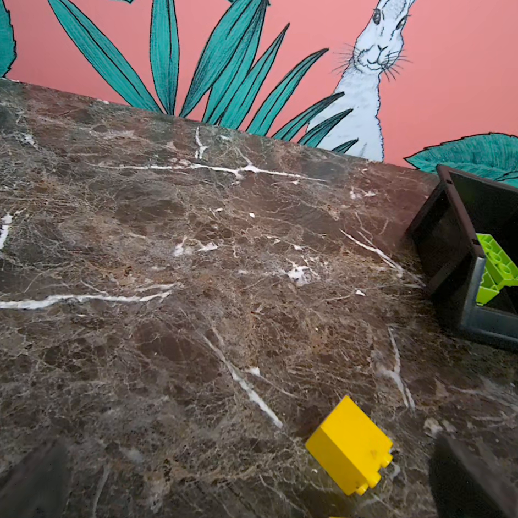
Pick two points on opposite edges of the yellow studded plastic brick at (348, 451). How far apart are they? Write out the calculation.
True size ≈ 4.3 cm
Edges: (327, 472), (376, 425)
Apparent size = √((376 - 327)² + (472 - 425)²) = 68 px
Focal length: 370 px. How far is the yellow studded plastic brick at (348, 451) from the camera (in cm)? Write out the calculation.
Distance from the camera = focal length · true size / apparent size = 370 · 4.3 / 68 = 23.4 cm
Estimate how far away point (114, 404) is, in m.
0.246
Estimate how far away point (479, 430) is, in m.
0.294
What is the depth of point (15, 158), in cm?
38.2
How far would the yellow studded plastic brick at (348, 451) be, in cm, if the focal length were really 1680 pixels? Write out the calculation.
Distance from the camera = focal length · true size / apparent size = 1680 · 4.3 / 68 = 106.2 cm
